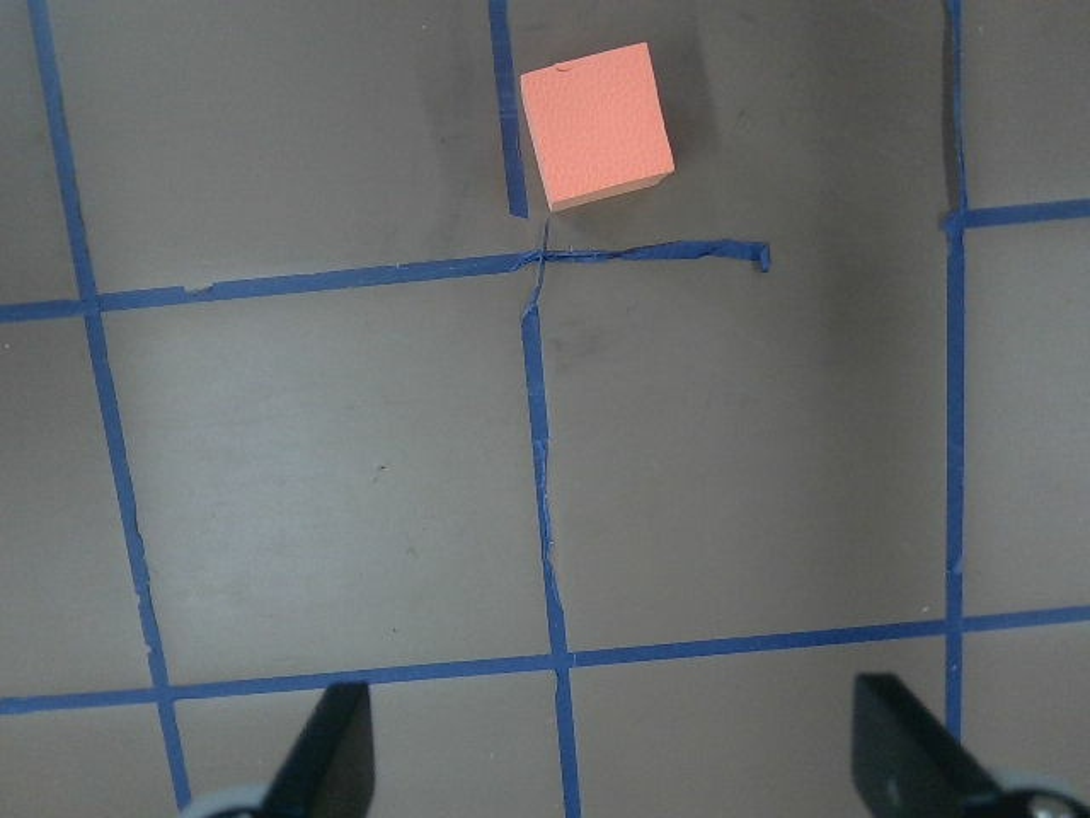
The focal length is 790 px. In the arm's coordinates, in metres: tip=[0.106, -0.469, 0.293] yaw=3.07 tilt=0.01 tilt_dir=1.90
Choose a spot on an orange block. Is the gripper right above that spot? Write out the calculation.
Orange block: pixel (591, 106)
Spot straight below the gripper: (571, 454)
Gap right in the picture ~ 0.010 m
Gap up in the picture ~ 0.173 m
Picture right, in the arm's axes = (cos(yaw), sin(yaw)) = (cos(3.07), sin(3.07)) = (-0.997, 0.072)
Picture up, in the arm's axes = (-sin(yaw), cos(yaw)) = (-0.072, -0.997)
Move = gap right * picture right + gap up * picture up = 0.010 * (-0.997, 0.072) + 0.173 * (-0.072, -0.997) = (-0.022, -0.172) m
Goal = tip + move = (0.106, -0.469) + (-0.022, -0.172) = (0.084, -0.641) m
Length of the move = sqrt((-0.022)**2 + (-0.172)**2) = 0.173 m
Lined up (within 0.02 m)? 0.173 >= 0.02, so no
